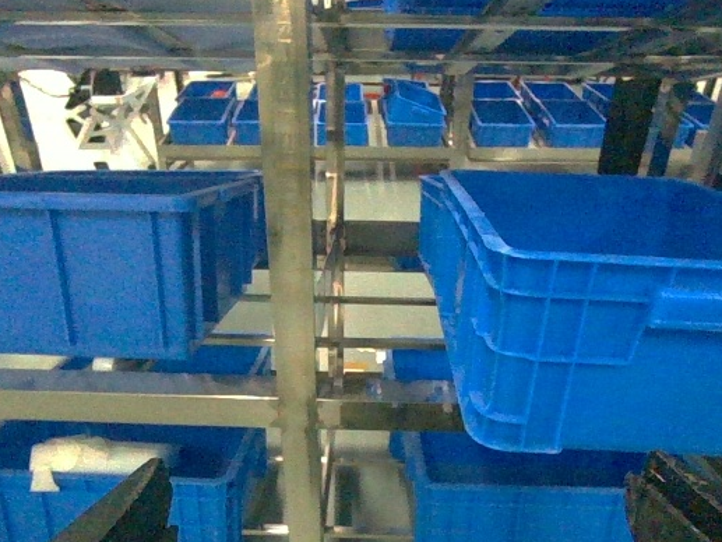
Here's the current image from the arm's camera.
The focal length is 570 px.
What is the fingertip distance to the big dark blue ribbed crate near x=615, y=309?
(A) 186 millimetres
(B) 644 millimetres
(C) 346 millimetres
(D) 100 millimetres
C
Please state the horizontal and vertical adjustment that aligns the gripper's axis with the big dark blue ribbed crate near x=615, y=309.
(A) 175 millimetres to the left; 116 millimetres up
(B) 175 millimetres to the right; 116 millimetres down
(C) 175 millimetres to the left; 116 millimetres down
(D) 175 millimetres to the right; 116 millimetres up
B
